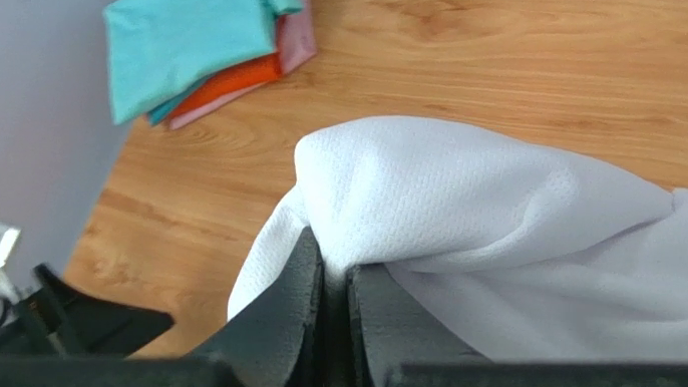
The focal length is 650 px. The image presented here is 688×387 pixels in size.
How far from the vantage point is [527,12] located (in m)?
0.657

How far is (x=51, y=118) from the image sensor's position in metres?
0.858

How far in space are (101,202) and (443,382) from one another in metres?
0.923

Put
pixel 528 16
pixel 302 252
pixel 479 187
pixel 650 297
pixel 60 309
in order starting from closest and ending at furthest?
pixel 302 252 → pixel 479 187 → pixel 650 297 → pixel 60 309 → pixel 528 16

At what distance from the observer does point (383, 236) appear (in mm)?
126

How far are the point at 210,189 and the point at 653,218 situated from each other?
0.677 m

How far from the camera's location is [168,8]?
0.810 metres

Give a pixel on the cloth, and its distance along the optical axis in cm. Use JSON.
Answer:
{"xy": [554, 242], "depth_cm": 15.1}

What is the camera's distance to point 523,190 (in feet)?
0.488

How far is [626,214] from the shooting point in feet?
0.523

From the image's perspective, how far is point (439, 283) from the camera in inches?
5.77

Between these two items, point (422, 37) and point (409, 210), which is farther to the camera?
point (422, 37)

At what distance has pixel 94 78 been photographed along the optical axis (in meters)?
0.901

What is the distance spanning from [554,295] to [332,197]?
0.066m

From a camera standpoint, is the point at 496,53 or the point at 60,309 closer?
the point at 60,309

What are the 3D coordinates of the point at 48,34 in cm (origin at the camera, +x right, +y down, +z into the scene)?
(-38.9, -21.0, 83.6)

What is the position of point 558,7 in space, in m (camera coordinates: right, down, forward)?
(0.217, -0.188, 0.641)

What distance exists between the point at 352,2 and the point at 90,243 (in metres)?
0.471
